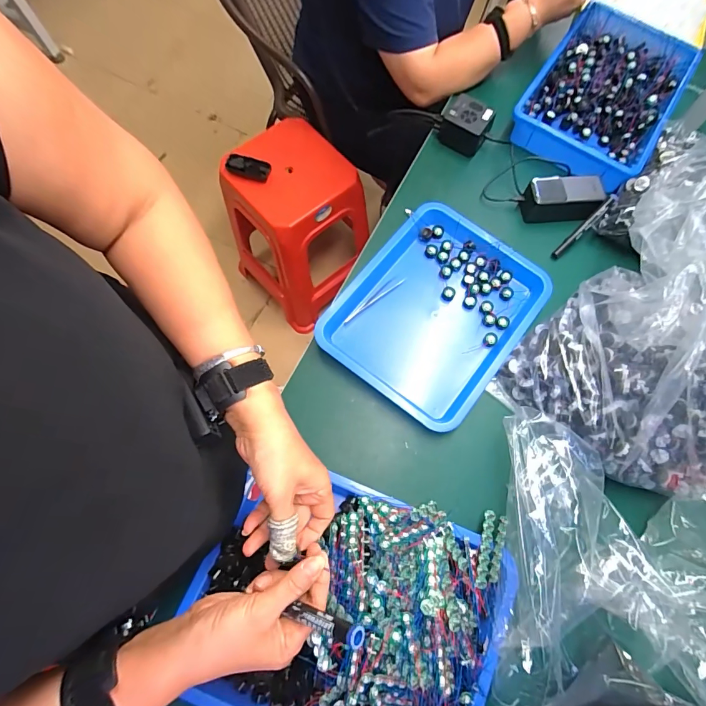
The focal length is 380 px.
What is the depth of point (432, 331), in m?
0.580
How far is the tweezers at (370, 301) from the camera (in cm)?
60.5
